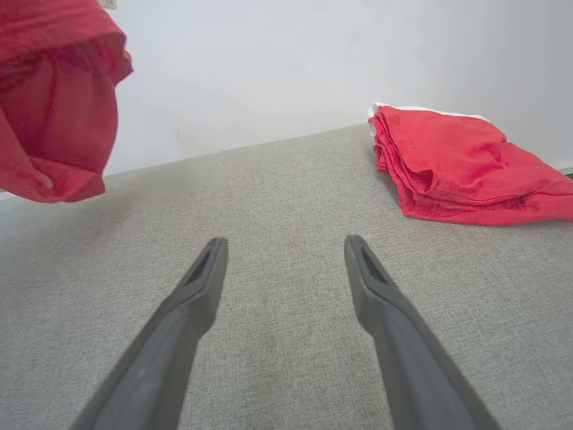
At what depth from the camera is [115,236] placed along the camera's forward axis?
0.281 m

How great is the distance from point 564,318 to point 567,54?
2.293ft

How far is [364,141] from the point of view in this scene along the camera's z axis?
389 millimetres

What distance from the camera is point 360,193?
28.2 centimetres

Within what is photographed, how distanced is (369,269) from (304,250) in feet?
0.451

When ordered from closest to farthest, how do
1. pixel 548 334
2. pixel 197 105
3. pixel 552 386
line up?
pixel 552 386, pixel 548 334, pixel 197 105

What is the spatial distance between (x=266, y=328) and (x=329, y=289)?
5.0 cm

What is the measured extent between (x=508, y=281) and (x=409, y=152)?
13.0 centimetres

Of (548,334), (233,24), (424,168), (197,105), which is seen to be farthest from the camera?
(197,105)

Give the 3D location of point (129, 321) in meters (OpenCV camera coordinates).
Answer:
(-0.110, 0.074, 0.200)

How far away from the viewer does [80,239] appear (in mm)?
287

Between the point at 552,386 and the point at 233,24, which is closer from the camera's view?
the point at 552,386

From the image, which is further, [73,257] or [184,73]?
[184,73]

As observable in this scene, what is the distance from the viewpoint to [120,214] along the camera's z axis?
12.39 inches

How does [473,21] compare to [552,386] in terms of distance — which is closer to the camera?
[552,386]

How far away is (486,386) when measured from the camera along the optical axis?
0.141m

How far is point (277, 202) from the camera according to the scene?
289 millimetres

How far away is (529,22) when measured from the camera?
1.786 feet

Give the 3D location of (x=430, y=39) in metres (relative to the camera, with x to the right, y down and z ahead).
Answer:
(0.265, -0.324, 0.548)

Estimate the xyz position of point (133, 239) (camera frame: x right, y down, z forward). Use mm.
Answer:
(-141, 23, 273)

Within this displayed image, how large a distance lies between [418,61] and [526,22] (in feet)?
0.712

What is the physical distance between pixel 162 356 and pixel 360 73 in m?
0.609

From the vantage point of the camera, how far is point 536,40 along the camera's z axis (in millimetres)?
560
